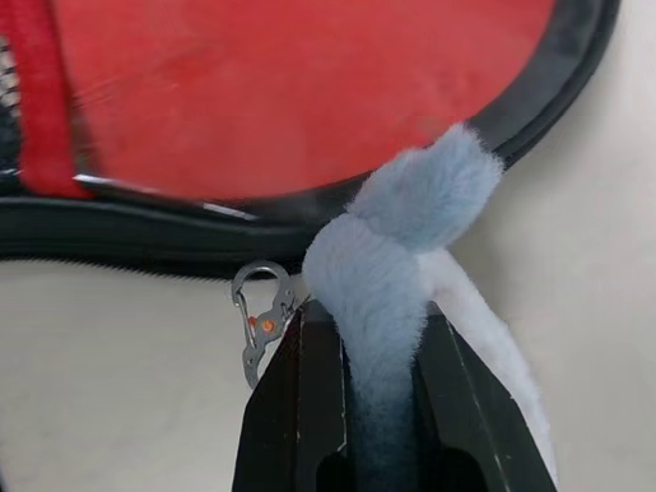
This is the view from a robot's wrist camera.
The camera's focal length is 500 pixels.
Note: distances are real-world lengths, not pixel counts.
[INFO] d(point (206, 82), point (305, 390)): 11.0 cm.
[INFO] point (206, 82) vs point (305, 390) farther: Point (206, 82).
[INFO] point (144, 474) camera range: 14.3 cm.
